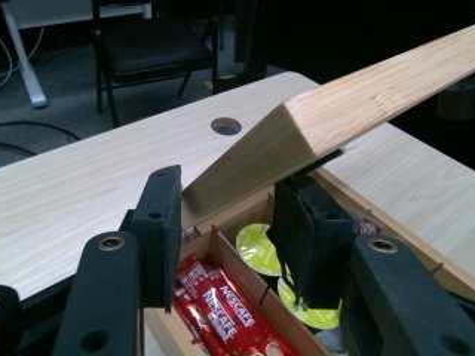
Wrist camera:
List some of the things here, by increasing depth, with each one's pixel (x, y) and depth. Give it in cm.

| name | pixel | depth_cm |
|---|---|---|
| red Nescafe coffee packet | [235, 322] | 24.0 |
| red Nescafe coffee packet | [202, 331] | 24.5 |

